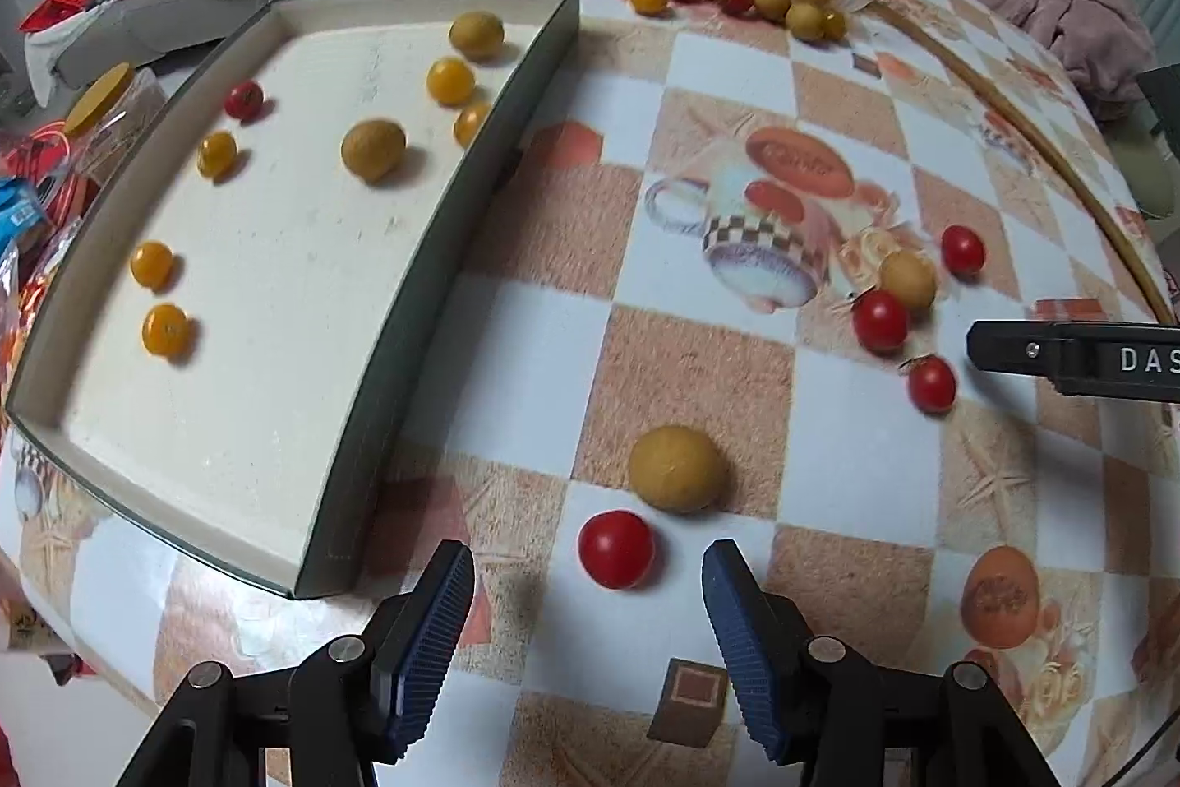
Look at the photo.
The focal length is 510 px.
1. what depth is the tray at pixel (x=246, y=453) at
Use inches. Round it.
6
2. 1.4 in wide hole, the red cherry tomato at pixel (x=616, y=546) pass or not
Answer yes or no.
Yes
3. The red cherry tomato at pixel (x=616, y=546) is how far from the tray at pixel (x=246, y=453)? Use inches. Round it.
5
